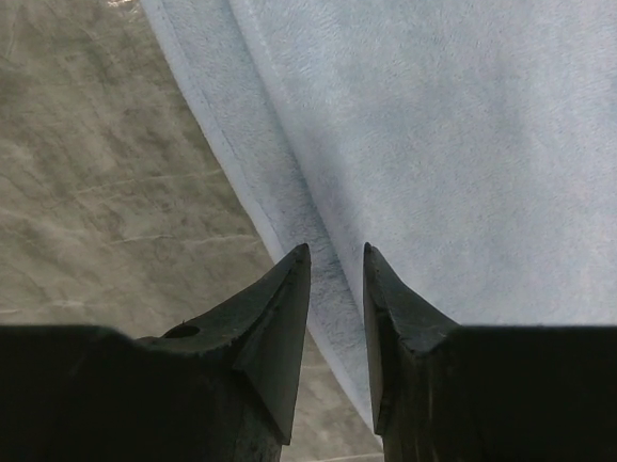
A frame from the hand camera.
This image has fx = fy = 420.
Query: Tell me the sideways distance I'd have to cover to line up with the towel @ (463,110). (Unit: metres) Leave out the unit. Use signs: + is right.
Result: +0.047
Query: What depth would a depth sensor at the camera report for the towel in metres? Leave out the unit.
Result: 0.153
